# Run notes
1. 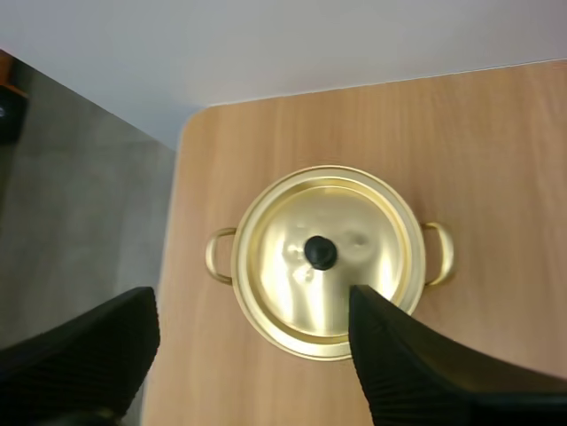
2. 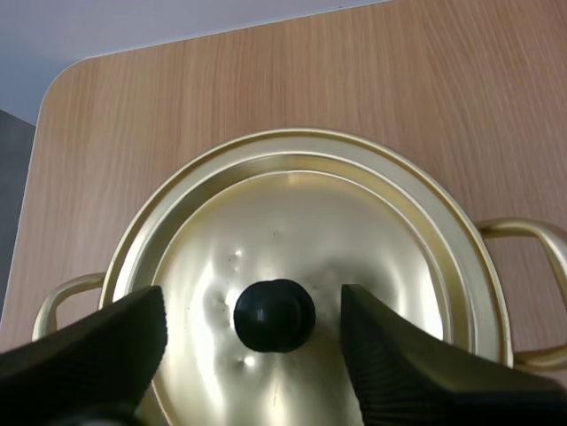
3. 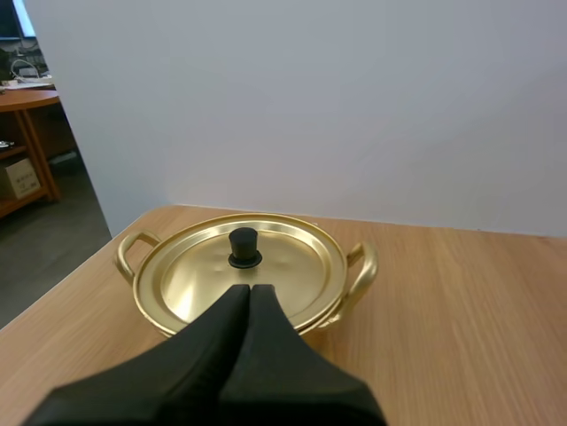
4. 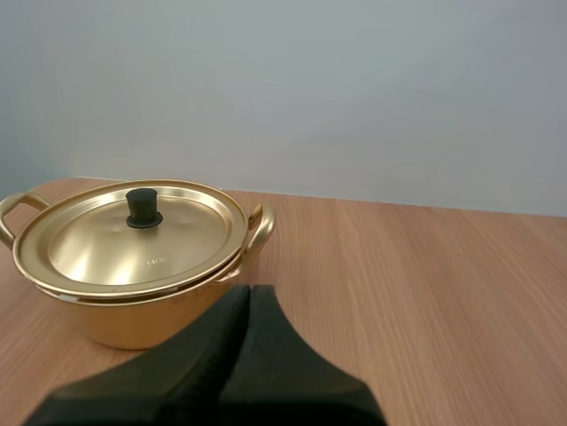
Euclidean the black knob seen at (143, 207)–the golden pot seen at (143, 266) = 5.5 cm
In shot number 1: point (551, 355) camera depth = 29.3 cm
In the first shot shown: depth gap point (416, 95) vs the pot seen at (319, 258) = 10.9 cm
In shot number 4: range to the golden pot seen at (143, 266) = 23.5 cm
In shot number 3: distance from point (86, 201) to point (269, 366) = 272.7 cm
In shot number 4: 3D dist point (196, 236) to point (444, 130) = 35.6 cm
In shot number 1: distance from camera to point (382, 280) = 28.1 cm
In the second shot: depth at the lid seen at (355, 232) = 14.9 cm
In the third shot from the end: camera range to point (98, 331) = 8.4 cm
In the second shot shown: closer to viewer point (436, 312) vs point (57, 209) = point (436, 312)
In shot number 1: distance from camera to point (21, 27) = 34.2 cm
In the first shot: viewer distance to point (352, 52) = 35.7 cm
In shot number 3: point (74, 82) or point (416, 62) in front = point (416, 62)
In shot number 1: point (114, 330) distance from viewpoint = 9.1 cm
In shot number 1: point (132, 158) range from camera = 154.8 cm
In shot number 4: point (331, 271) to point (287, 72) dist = 24.3 cm
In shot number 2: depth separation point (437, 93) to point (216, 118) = 3.6 cm
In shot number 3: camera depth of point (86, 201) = 239.1 cm
